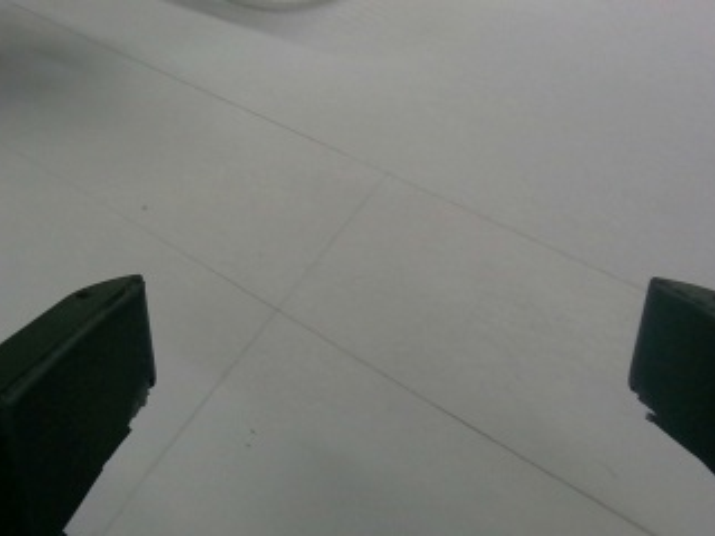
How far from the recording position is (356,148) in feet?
0.850

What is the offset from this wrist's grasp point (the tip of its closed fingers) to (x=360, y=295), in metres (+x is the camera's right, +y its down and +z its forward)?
(-0.005, 0.006, 0.101)

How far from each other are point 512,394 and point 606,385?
3.8 centimetres

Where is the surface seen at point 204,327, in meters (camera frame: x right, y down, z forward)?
(-0.065, 0.025, 0.206)

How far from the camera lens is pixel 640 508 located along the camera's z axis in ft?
0.558

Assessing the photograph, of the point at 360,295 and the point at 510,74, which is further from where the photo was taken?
the point at 510,74

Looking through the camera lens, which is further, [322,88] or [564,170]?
[322,88]

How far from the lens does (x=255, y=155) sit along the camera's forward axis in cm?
25.8

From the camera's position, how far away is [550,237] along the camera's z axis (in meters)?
0.229

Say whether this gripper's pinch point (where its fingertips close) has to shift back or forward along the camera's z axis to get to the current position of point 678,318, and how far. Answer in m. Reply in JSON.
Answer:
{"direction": "back", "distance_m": 0.029}

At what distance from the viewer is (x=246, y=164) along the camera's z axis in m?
0.254

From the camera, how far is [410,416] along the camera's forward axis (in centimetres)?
18.7

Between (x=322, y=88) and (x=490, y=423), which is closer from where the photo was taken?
(x=490, y=423)

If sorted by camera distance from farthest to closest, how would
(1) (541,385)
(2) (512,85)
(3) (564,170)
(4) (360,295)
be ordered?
(2) (512,85)
(3) (564,170)
(4) (360,295)
(1) (541,385)

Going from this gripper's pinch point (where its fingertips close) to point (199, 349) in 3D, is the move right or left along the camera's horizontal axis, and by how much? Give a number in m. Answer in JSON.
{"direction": "left", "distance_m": 0.072}

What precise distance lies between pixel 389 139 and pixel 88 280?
16.5 centimetres

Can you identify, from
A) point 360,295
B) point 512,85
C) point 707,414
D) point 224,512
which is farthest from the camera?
point 512,85

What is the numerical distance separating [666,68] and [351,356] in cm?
25.9

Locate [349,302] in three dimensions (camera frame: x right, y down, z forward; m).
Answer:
(-0.004, 0.015, 0.212)

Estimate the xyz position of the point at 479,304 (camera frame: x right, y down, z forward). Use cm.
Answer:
(5.2, 1.6, 21.1)

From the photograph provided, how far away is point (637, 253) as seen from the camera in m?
0.224

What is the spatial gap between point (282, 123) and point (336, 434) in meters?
0.171

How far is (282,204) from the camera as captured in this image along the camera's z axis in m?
0.241

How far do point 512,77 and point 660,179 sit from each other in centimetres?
10.1

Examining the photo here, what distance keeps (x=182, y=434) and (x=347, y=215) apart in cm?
12.1

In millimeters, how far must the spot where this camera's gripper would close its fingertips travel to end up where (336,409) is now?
91

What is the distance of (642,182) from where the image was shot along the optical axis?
0.246 m
